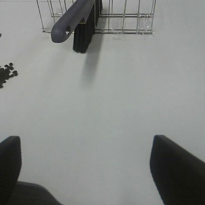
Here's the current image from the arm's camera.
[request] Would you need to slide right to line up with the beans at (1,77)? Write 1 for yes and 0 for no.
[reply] 0
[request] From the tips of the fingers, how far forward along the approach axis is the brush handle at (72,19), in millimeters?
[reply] 298 mm from the fingertips.
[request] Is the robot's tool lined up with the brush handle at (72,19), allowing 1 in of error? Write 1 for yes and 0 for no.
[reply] 0
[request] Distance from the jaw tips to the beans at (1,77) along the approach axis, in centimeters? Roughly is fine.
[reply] Roughly 38 cm.
